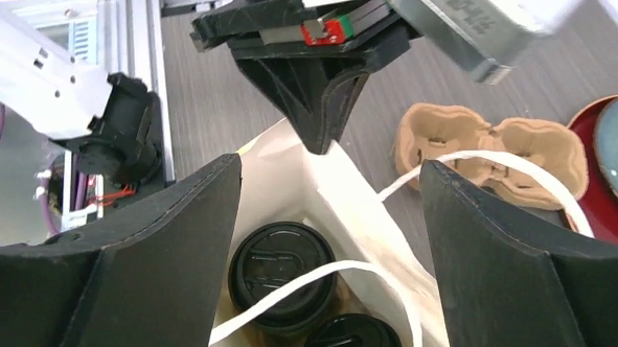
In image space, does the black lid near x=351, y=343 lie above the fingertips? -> No.
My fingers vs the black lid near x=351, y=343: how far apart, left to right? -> 1.6 centimeters to the right.
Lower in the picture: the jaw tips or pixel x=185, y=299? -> Pixel x=185, y=299.
